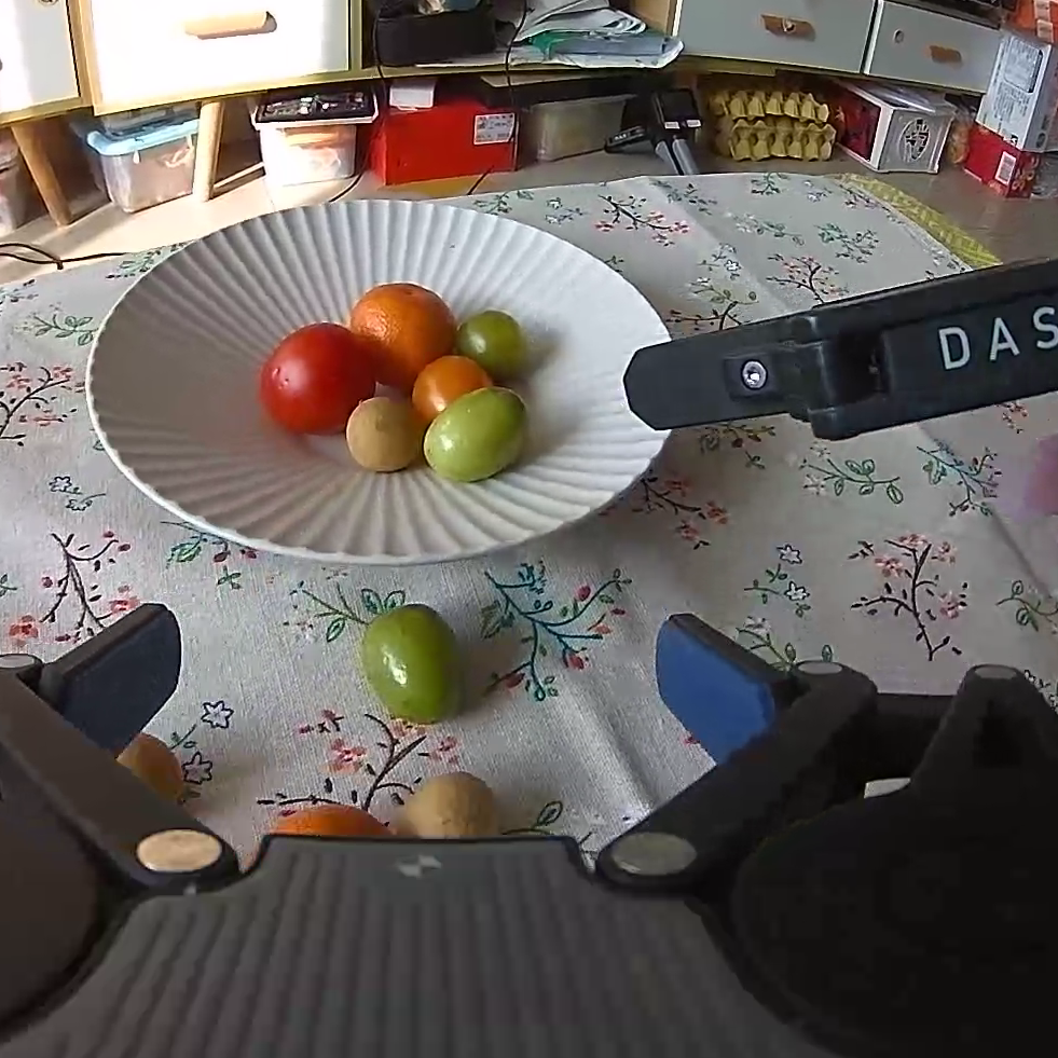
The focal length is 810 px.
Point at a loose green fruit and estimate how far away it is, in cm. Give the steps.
Position in the image: (410, 663)
Endpoints: (394, 609), (432, 723)
Span in the image = √((432 − 394)² + (723 − 609)²) = 120 px
Actual span ≈ 3.3 cm
Depth = focal length × actual span ÷ span in the image = 810 × 3.3 ÷ 120 = 22.3 cm
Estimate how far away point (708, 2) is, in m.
1.108
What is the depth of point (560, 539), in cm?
25.3
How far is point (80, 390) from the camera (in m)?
0.313
